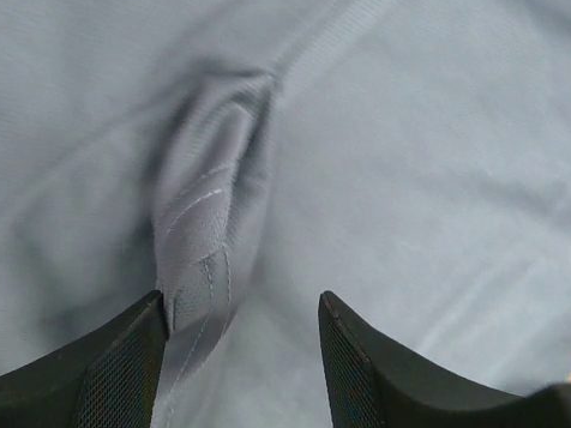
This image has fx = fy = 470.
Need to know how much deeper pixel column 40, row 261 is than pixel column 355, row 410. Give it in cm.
5.2 centimetres
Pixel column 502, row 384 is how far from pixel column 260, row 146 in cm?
20.9 centimetres
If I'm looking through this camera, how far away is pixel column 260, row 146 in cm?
16.4 centimetres
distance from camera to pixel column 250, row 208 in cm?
16.7 centimetres
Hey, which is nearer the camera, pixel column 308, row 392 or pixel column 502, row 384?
pixel column 308, row 392
